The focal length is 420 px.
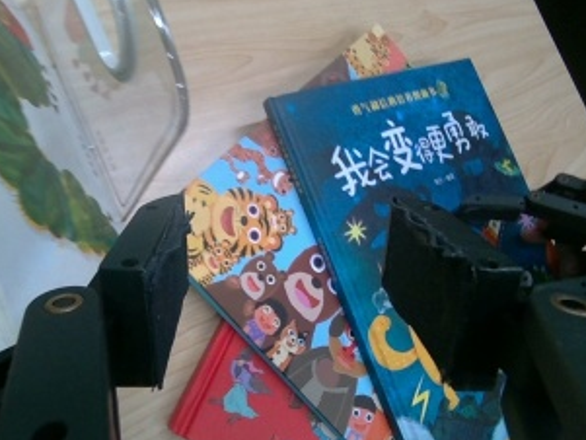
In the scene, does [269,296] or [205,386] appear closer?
[205,386]

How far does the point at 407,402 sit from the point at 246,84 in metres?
0.237

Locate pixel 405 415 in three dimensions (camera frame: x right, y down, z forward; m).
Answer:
(0.068, 0.120, 0.268)

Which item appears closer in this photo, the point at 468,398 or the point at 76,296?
the point at 76,296

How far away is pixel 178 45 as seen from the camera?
28.2 centimetres

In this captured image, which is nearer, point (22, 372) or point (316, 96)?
point (22, 372)

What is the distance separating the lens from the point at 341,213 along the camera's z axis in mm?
278

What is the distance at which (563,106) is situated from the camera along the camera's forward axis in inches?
19.67

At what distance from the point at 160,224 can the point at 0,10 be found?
18.1 centimetres

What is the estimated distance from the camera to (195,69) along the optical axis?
0.285 m

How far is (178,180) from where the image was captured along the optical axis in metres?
0.260

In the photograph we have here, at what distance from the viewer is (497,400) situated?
30.7 centimetres

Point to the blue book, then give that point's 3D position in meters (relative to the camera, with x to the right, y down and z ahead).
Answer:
(407,145), at (0.083, -0.055, 0.323)

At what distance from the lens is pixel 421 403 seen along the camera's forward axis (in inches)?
10.83

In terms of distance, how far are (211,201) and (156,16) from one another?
137 mm

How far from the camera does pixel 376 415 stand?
266 millimetres

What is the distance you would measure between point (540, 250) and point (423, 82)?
16.3 cm

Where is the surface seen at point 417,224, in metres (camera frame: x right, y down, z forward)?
(0.025, 0.001, 0.091)
